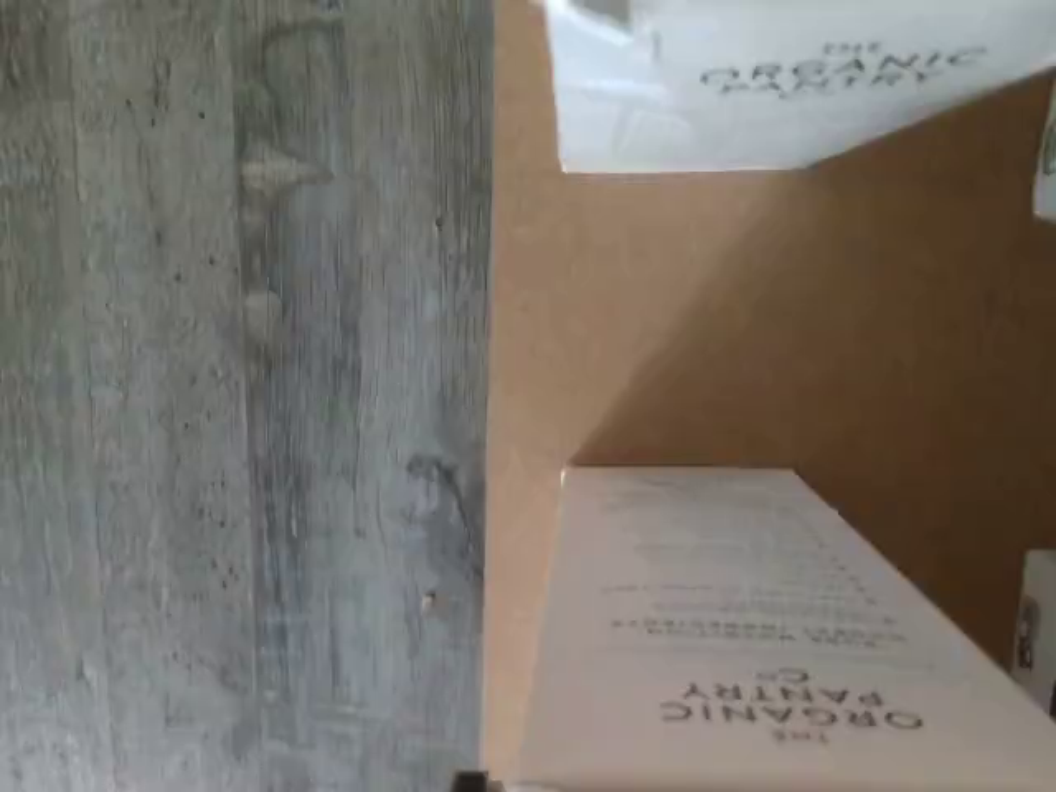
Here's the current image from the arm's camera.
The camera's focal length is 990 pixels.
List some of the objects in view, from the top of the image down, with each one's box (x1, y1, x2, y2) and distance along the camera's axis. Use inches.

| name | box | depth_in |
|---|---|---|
| brown cardboard sheet | [483, 0, 1056, 774] | 10.7 |
| white box | [544, 0, 1056, 172] | 4.9 |
| white box | [513, 469, 1056, 792] | 5.8 |

